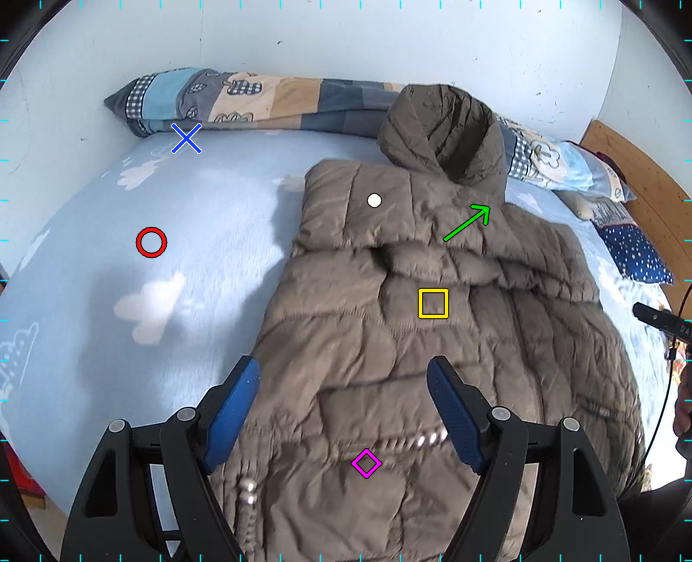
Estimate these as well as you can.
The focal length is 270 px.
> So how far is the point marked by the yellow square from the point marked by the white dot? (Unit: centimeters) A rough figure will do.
13 centimeters
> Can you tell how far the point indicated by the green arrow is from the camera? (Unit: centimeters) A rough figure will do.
31 centimeters
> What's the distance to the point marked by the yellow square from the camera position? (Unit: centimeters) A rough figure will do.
24 centimeters
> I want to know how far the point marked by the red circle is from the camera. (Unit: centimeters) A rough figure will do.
30 centimeters
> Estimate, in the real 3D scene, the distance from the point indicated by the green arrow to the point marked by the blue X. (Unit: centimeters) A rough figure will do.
77 centimeters
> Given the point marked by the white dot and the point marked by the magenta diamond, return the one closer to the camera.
The point marked by the magenta diamond
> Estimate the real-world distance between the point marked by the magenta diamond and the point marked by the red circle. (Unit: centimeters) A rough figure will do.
37 centimeters
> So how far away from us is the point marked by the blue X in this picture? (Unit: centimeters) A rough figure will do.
58 centimeters
